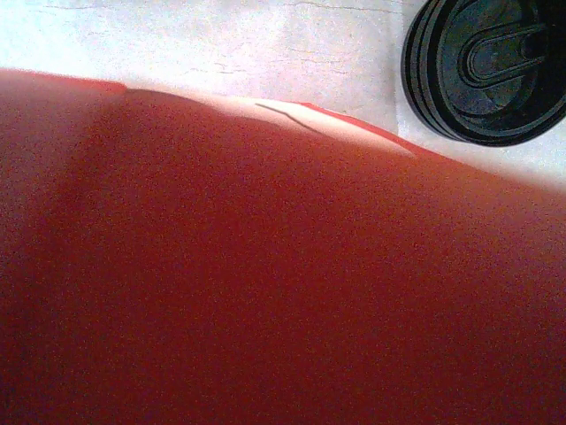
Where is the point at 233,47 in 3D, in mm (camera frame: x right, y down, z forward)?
(-29, -106, 220)

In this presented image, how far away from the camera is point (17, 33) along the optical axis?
0.229 m

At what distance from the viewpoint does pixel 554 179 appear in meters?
0.228

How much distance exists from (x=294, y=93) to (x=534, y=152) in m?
0.160

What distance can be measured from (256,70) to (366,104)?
0.074 meters

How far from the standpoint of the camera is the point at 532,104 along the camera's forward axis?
186 millimetres

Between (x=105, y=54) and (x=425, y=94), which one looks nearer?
(x=425, y=94)

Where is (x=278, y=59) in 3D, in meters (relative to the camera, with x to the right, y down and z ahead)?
(0.000, -0.098, 0.220)

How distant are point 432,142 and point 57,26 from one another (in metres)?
0.257

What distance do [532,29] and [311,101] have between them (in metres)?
0.122

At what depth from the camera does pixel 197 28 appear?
219 mm

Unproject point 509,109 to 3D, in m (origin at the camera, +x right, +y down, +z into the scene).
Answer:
(0.129, -0.058, 0.192)

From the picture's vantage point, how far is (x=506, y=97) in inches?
7.55

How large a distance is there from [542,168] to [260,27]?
0.205 meters

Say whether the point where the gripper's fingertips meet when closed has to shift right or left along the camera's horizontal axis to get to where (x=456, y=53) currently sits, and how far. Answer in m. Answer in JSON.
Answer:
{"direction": "right", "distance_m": 0.092}

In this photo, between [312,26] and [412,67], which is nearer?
[412,67]

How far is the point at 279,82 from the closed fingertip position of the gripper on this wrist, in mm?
178

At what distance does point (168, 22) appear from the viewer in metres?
0.219

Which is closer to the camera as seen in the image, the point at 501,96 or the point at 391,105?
the point at 501,96

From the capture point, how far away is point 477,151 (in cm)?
22.6

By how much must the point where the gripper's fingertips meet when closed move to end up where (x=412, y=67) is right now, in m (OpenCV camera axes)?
(0.069, -0.112, 0.089)

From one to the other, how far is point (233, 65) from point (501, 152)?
0.183 m

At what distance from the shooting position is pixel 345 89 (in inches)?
8.76

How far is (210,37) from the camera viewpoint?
0.220 meters
